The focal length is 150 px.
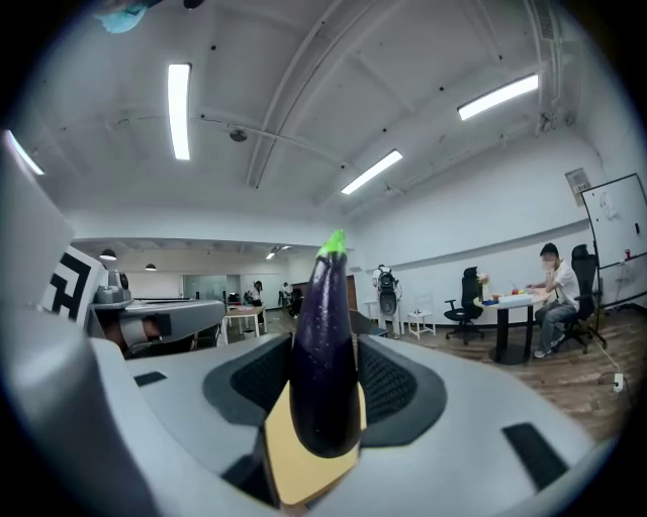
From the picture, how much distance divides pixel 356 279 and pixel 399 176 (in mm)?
3137

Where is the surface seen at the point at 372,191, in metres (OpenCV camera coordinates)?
(1.235, -1.777, 3.668)

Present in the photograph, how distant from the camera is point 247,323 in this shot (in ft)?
14.648

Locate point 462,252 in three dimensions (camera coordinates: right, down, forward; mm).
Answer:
(2765, -136, 2454)

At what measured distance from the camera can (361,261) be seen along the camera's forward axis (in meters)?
4.455

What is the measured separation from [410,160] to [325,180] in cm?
193.3

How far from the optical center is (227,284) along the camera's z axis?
20.714 ft

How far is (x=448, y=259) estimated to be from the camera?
8.864 ft

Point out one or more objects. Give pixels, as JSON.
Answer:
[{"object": "dark purple eggplant", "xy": [326, 304]}]

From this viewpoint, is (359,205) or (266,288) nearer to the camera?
(359,205)

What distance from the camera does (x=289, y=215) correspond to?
139.83 inches

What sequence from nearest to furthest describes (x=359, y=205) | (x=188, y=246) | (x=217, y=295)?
(x=359, y=205) → (x=188, y=246) → (x=217, y=295)

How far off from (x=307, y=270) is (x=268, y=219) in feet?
12.340

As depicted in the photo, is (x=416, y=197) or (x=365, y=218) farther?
(x=365, y=218)

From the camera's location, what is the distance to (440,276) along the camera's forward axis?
2.845 m

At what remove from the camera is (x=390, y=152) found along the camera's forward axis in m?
1.881

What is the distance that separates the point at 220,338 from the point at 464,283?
5350 millimetres

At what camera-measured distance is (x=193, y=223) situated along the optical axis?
237.1 cm
